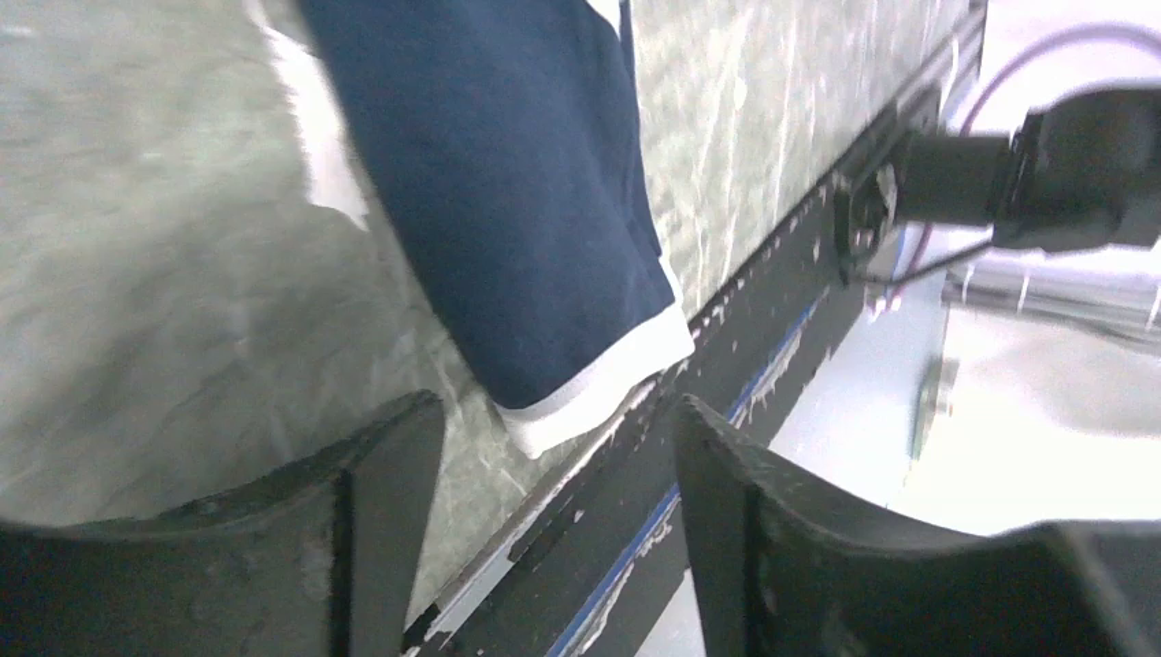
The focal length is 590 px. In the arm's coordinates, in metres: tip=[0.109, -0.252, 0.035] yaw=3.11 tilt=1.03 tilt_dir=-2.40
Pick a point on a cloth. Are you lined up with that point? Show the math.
Cloth: pixel (485, 85)
Where the gripper would land if lowered straight down: (527, 393)
Offset right in the image ~ -0.014 m
Offset up in the image ~ 0.074 m
Image right, in the arm's axes = (cos(yaw), sin(yaw)) = (cos(3.11), sin(3.11)) = (-1.000, 0.032)
Image up, in the arm's axes = (-sin(yaw), cos(yaw)) = (-0.032, -1.000)
Move = offset right * image right + offset up * image up = -0.014 * (-1.000, 0.032) + 0.074 * (-0.032, -1.000) = (0.012, -0.074) m
Target = tip + move = (0.109, -0.252) + (0.012, -0.074) = (0.121, -0.326) m
Length of the move = sqrt(0.012**2 + (-0.074)**2) = 0.075 m
Lined up (within 0.02 m)? 0.075 >= 0.02, so no
